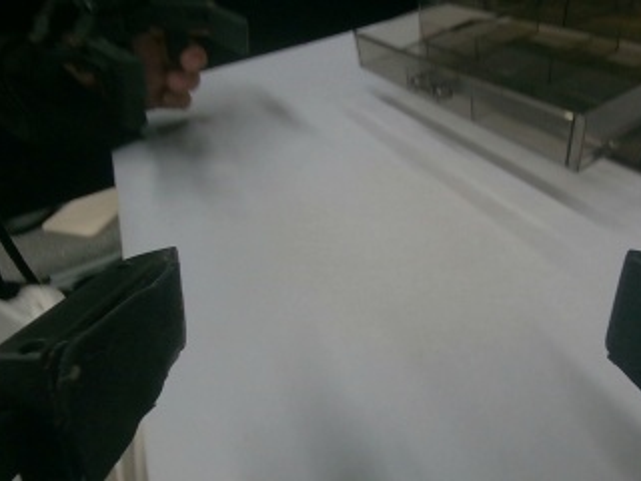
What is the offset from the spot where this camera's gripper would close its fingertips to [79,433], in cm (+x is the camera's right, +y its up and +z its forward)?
(-4.9, -1.9, -5.2)

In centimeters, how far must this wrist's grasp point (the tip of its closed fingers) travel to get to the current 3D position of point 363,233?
14.8

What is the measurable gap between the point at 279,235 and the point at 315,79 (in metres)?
0.26

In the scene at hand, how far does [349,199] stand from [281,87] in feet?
0.75

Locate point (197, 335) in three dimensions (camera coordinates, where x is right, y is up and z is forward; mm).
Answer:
(-62, -48, 224)

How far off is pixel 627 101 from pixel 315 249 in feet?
0.59

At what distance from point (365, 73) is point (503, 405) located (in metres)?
0.38

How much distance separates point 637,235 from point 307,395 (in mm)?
187

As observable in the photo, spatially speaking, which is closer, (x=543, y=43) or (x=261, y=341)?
(x=261, y=341)

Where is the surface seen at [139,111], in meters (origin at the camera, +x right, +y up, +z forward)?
(-0.144, 0.103, 0.357)

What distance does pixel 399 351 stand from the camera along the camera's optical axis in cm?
19.3

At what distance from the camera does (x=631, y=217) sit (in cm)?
22.7

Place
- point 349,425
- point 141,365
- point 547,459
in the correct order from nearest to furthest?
point 141,365 < point 547,459 < point 349,425

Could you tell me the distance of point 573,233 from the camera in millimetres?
227

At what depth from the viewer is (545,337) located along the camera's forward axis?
18.3 centimetres

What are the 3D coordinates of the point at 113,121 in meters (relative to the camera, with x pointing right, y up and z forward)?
(-0.182, 0.105, 0.395)

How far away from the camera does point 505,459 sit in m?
0.15

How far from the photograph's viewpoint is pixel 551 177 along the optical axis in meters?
0.27

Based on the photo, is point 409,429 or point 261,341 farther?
point 261,341

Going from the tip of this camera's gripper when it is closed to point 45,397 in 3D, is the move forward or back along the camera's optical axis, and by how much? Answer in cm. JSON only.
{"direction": "back", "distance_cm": 5.5}

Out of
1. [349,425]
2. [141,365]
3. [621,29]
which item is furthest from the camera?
[621,29]

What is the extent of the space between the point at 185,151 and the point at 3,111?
0.495 feet

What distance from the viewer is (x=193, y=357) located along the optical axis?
213 millimetres

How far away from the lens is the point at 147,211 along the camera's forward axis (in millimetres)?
321

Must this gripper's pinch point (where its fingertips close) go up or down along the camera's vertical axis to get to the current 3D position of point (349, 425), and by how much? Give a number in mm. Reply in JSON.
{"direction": "down", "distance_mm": 67}

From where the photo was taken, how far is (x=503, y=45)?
1.005 ft

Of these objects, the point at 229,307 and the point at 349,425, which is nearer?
the point at 349,425
